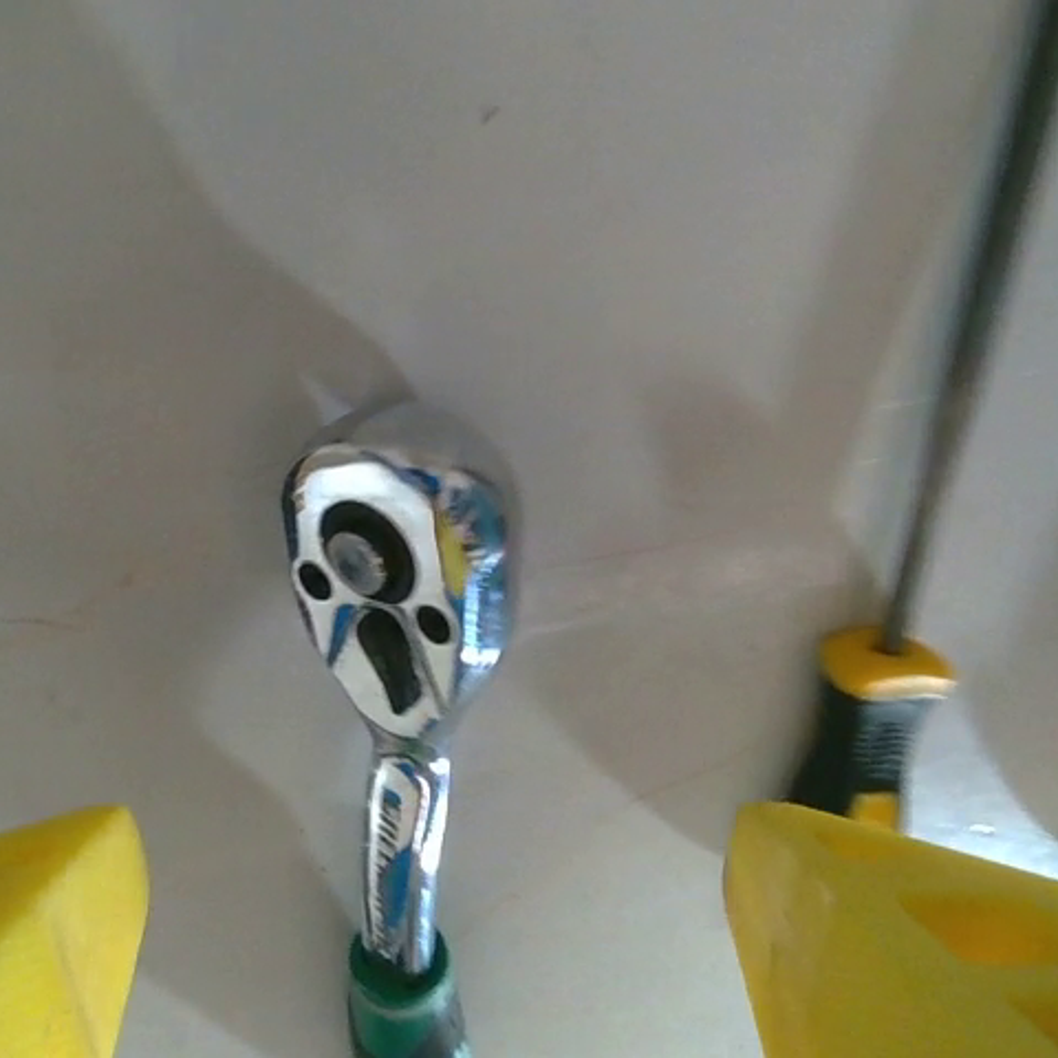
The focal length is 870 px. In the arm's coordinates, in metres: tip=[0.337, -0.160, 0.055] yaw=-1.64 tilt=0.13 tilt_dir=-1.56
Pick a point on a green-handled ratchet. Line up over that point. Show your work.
Green-handled ratchet: at (386, 583)
Going straight down, the gripper lands at: (415, 745)
Offset right in the image ≈ -0.003 m
Offset up in the image ≈ 0.024 m
Image right, in the arm's axes = (cos(yaw), sin(yaw)) = (cos(-1.64), sin(-1.64)) = (-0.069, -0.998)
Image up, in the arm's axes = (-sin(yaw), cos(yaw)) = (0.998, -0.069)
Move = offset right × image right + offset up × image up = -0.003 × (-0.069, -0.998) + 0.024 × (0.998, -0.069) = (0.024, 0.001) m
Goal = tip + move = (0.337, -0.160) + (0.024, 0.001) = (0.361, -0.159) m
Distance to move = √(0.024² + 0.001²) = 0.024 m
Lined up already (within 0.02 m)? 0.024 ≥ 0.02, so no
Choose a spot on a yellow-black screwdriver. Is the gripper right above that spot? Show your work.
Yellow-black screwdriver: at (880, 695)
Going straight down, the gripper lands at: (415, 745)
Offset right in the image ≈ 0.069 m
Offset up in the image ≈ -0.005 m (as if seen from straight overhead; perspective puts the point's pixel above the landing spot)
Image right, in the arm's axes = (cos(yaw), sin(yaw)) = (cos(-1.64), sin(-1.64)) = (-0.069, -0.998)
Image up, in the arm's axes = (-sin(yaw), cos(yaw)) = (0.998, -0.069)
Move = offset right × image right + offset up × image up = 0.069 × (-0.069, -0.998) + (-0.005) × (0.998, -0.069) = (-0.010, -0.069) m
Goal = tip + move = (0.337, -0.160) + (-0.010, -0.069) = (0.327, -0.229) m
Distance to move = √((-0.010)² + (-0.069)²) = 0.070 m
Lined up (within 0.02 m)? 0.070 ≥ 0.02, so no
